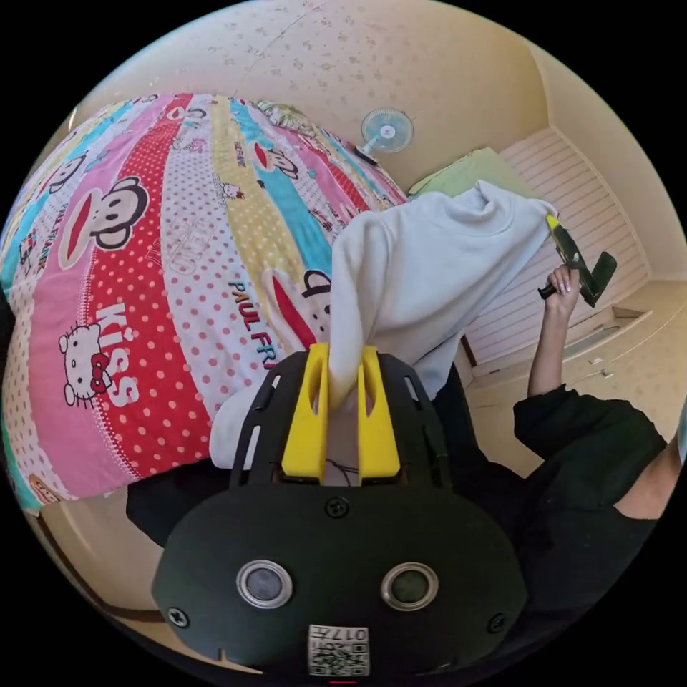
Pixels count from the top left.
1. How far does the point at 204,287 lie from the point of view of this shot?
That's 18.8 centimeters.
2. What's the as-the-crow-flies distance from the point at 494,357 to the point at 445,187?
Close to 203.5 centimeters.
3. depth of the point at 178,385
It's roughly 14.9 centimeters from the lens.
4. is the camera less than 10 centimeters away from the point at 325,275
no
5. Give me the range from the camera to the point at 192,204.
The camera is 20.4 centimeters from the point at 192,204.
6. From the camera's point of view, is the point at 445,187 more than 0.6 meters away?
yes
